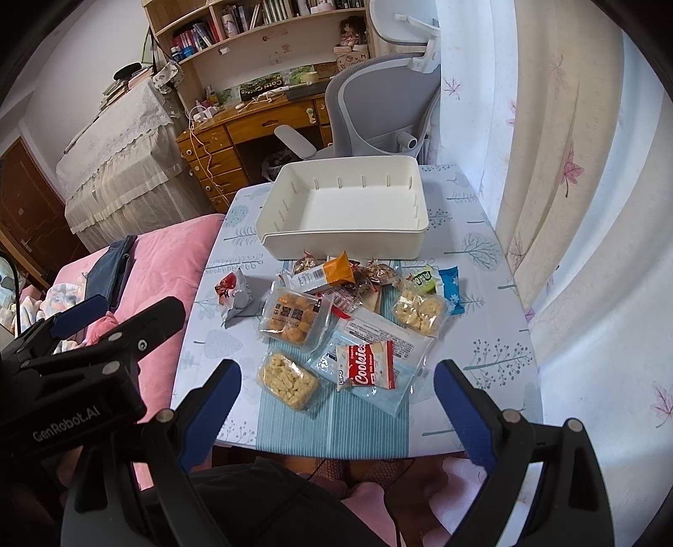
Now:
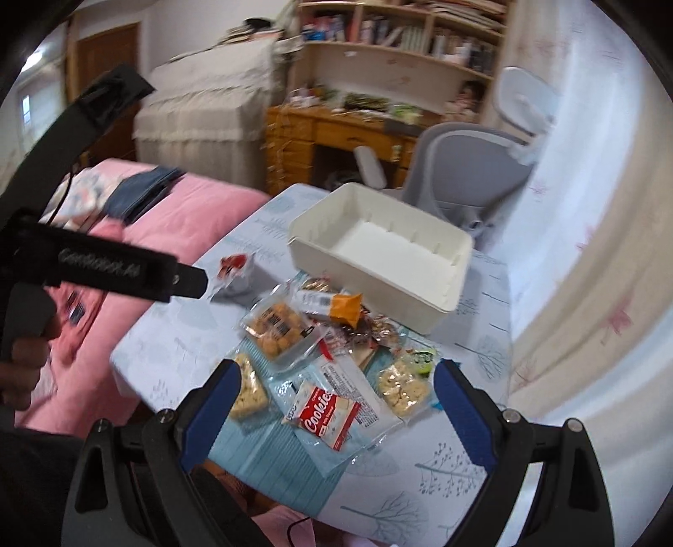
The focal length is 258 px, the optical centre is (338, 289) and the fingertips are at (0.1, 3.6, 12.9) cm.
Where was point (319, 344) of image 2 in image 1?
[333, 311]
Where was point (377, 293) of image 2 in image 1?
[357, 244]
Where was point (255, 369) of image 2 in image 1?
[293, 360]
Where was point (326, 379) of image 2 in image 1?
[354, 335]
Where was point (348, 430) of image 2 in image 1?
[394, 367]
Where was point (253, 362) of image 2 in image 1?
[288, 356]
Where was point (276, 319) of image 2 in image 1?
[287, 310]
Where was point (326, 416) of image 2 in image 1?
[370, 364]
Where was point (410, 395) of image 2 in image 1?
[428, 313]
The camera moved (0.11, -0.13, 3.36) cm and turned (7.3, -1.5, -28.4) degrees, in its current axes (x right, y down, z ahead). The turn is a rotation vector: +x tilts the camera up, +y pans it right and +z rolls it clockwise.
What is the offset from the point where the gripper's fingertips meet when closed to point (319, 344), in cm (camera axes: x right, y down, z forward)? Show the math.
Match in image 1: (333, 311)
Lens distortion: small
With the camera's turn undone = (333, 311) rotated by (-7.3, 1.5, 28.4) degrees = (321, 340)
Shift in y = 340 - 344 = -4 px, too small to triangulate
Estimated depth ≈ 35.7 cm
Right of the camera ≈ -2.6 cm
Down from the camera ≈ 7.8 cm
From the fingertips = (right, down, depth) - fingertips = (-2.6, 7.8, 35.7) - (0.1, 3.6, 12.9) = (-2.7, 4.2, 22.8) cm
Is that point where the fingertips would close? no
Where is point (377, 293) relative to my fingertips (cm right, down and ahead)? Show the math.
Match in image 1: (357, 244)
Lens distortion: small
With the camera's turn undone = (357, 244) rotated by (-7.3, 1.5, 28.4) degrees = (374, 292)
Shift in x = 374 - 377 = -3 px, too small to triangulate
Estimated depth ≈ 38.6 cm
Right of the camera = (x - centre x) * depth / focal length = (377 - 338) * 38.6 / 258 = 5.8 cm
Down from the camera = (y - centre y) * depth / focal length = (293 - 289) * 38.6 / 258 = 0.6 cm
From the fingertips = (right, down, depth) - fingertips = (5.8, 0.6, 38.6) - (0.1, 3.6, 12.9) = (5.7, -3.0, 25.7) cm
Is that point where the fingertips would close? no
